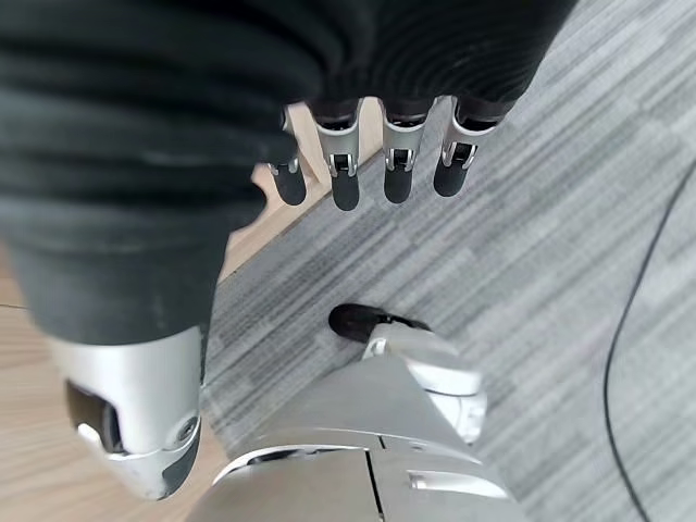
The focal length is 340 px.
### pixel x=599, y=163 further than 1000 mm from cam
No.

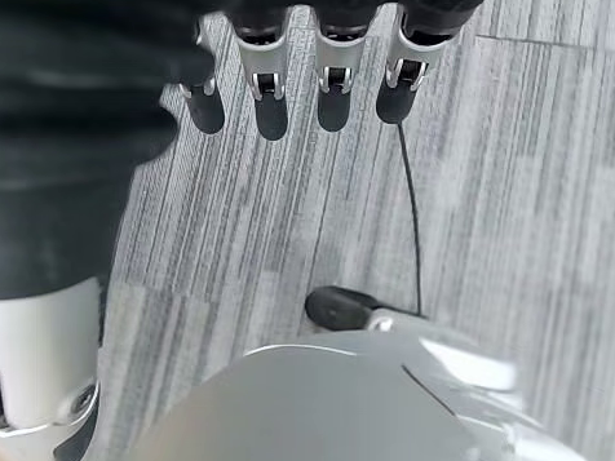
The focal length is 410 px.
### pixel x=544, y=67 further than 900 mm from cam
No.

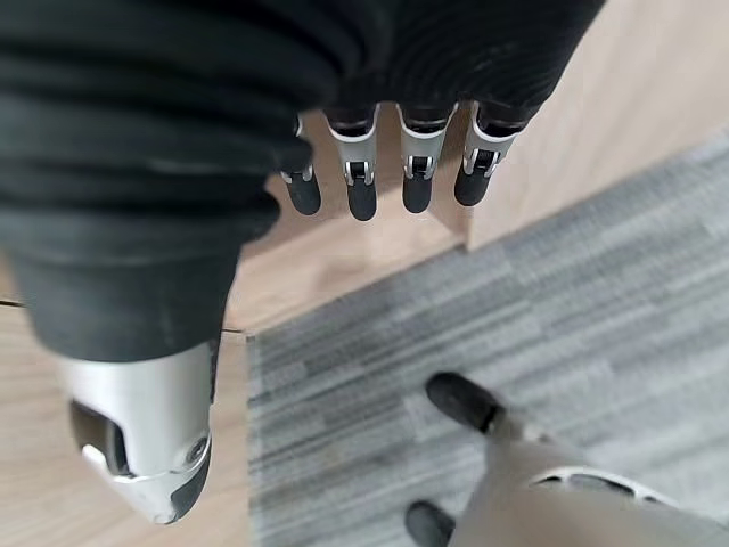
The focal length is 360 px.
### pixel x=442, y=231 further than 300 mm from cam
Yes.

